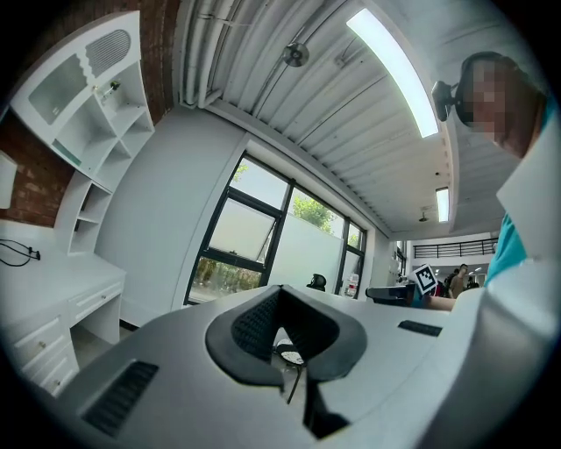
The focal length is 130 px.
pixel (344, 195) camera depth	8.2 feet.
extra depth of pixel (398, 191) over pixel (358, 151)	1.4 feet.
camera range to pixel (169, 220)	3.6 feet.
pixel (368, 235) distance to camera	11.1 feet.
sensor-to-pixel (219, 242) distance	5.9 feet.
